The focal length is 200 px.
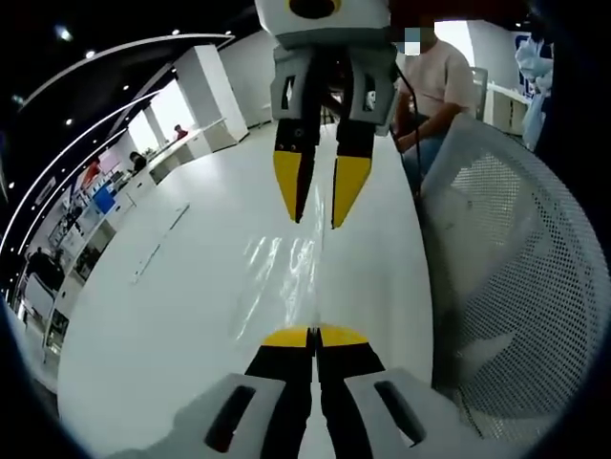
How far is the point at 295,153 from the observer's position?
0.13 m

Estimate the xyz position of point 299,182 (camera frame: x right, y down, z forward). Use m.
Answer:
(-0.008, -0.031, 0.140)

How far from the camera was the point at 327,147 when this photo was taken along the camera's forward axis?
1.771ft

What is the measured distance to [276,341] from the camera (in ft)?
0.28

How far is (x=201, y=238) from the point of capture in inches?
15.05

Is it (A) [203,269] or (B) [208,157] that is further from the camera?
(B) [208,157]

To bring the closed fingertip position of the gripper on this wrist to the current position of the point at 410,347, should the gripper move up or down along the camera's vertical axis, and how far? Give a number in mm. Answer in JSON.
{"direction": "down", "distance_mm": 72}

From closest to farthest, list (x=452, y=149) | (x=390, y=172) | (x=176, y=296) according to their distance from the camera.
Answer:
(x=452, y=149) < (x=176, y=296) < (x=390, y=172)

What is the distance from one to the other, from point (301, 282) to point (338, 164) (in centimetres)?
17.3

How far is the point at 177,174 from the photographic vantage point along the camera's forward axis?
2.882ft

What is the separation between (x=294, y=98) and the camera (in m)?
0.12

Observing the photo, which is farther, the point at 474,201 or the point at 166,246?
the point at 166,246

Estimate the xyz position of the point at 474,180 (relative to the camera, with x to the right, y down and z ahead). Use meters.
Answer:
(0.201, -0.057, 0.181)

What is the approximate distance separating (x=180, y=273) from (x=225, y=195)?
0.24m

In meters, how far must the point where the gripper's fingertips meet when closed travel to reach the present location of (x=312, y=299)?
0.11

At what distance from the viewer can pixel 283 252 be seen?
29.7 centimetres

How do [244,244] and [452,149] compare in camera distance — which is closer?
[452,149]

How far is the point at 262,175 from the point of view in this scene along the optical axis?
0.52 metres

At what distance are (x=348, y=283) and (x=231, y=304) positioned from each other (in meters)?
0.16

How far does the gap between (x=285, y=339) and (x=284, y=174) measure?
107mm

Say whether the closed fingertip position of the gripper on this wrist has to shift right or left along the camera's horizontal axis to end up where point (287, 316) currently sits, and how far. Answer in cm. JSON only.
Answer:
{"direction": "left", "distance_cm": 2.4}

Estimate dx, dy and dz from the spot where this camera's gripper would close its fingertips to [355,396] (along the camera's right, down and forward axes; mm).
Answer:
(17, 3, -80)

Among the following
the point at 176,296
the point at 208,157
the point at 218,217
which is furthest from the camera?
the point at 208,157

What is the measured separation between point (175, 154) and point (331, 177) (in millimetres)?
2934

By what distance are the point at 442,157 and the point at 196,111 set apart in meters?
4.31

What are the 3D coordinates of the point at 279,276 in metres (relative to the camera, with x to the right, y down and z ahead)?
(-0.043, 0.069, 0.267)

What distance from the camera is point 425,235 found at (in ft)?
0.89
